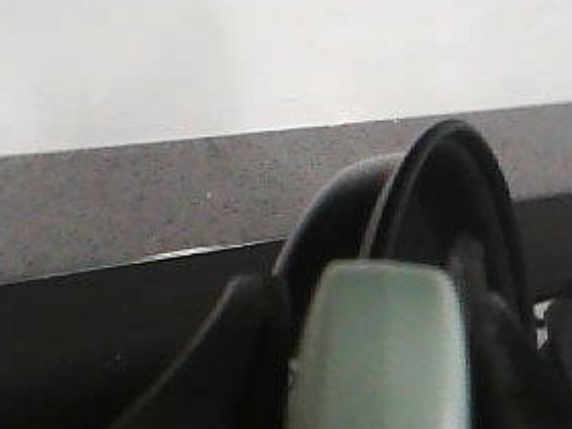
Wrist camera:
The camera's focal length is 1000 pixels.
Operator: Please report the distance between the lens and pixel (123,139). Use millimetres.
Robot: 640 millimetres
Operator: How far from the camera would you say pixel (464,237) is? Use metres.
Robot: 0.239 metres
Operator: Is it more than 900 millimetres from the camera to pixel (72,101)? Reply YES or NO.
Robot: NO
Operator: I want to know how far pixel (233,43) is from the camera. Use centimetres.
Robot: 62.0 centimetres
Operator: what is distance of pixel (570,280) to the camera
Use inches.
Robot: 25.5 inches
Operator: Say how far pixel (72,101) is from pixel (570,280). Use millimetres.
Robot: 333 millimetres
